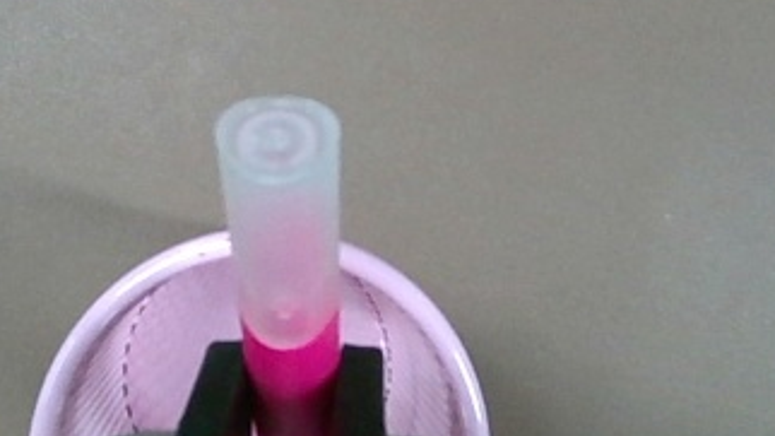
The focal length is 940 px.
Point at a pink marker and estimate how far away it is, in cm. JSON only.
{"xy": [277, 145], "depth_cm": 11.5}
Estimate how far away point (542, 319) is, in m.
0.285
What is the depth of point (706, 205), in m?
0.295
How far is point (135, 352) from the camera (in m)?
0.254
